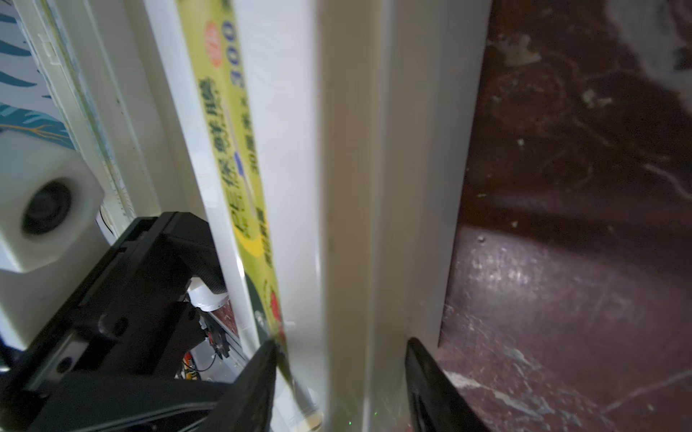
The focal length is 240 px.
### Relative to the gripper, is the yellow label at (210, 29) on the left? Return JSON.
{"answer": true}

